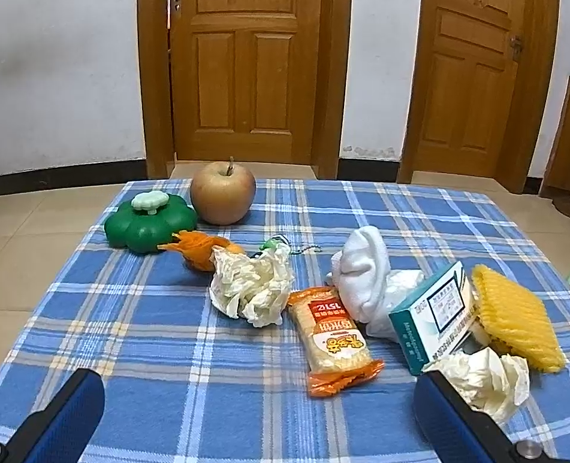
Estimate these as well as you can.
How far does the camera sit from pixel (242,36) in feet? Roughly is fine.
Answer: About 6 ft from the camera.
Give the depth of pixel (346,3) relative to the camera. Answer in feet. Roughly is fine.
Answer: Depth: 5 ft.
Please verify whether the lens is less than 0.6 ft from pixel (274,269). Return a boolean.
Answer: False
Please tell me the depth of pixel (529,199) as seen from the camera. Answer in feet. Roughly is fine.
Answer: 7 ft.
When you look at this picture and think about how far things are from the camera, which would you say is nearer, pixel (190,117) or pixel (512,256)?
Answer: Pixel (512,256) is in front.
